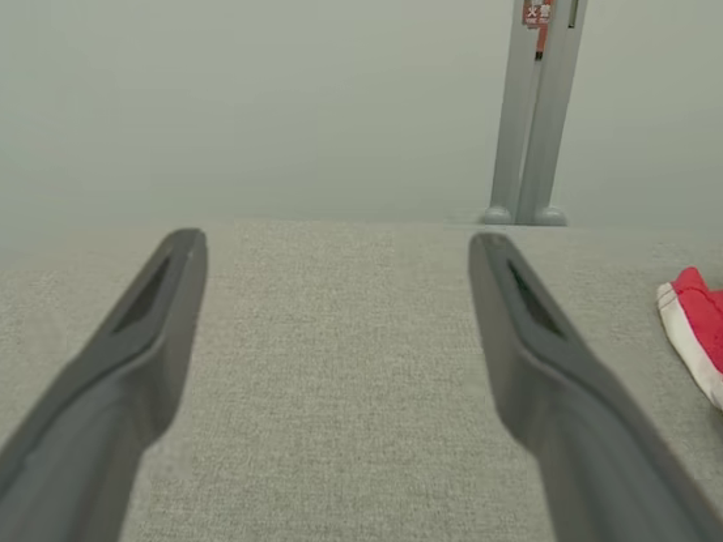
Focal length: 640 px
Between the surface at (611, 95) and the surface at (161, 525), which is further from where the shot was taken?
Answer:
the surface at (611, 95)
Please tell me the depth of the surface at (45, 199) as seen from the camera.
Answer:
~31.0 inches
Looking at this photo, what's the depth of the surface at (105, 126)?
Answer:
~29.2 inches
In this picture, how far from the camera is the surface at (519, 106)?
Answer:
~29.7 inches
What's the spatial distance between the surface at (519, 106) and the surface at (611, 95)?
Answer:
~4.2 inches
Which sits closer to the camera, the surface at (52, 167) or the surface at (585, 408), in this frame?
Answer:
the surface at (585, 408)
